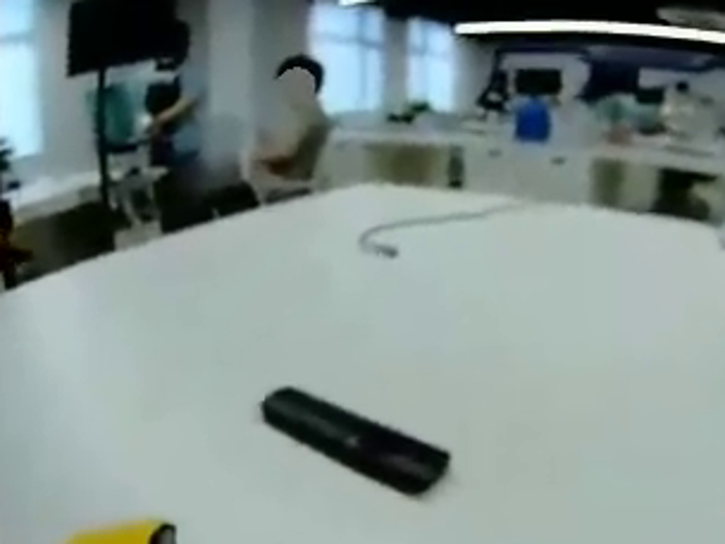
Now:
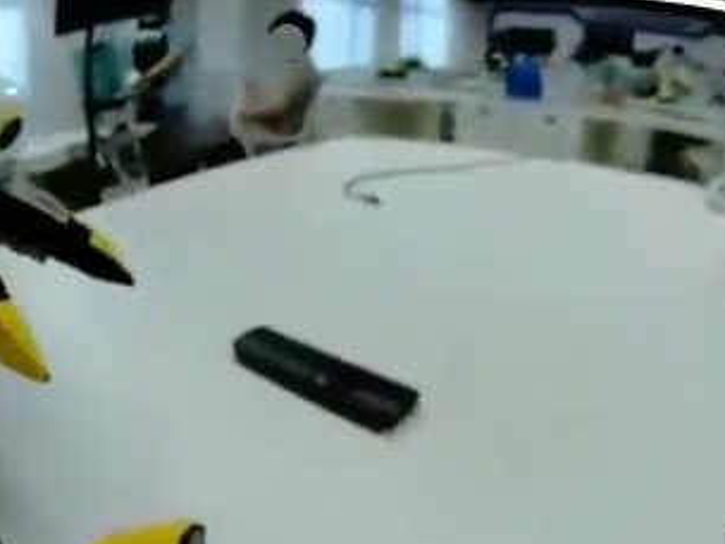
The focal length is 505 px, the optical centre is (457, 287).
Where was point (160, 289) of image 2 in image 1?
[178, 344]
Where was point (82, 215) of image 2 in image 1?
[95, 262]
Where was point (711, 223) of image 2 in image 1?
[724, 264]
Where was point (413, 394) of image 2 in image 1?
[444, 457]
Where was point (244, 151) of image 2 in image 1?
[256, 198]
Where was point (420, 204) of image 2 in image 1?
[437, 254]
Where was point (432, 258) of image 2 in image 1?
[453, 312]
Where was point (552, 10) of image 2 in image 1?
[557, 50]
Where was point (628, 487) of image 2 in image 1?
[657, 541]
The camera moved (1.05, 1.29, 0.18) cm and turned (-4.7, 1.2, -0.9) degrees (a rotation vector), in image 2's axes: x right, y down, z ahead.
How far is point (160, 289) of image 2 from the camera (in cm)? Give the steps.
In image 1: (178, 344)
Lens distortion: too large to triangulate
Depth ≈ 44.2 cm
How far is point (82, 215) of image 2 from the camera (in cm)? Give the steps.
In image 1: (95, 262)
Lens distortion: too large to triangulate
Depth ≈ 68.0 cm
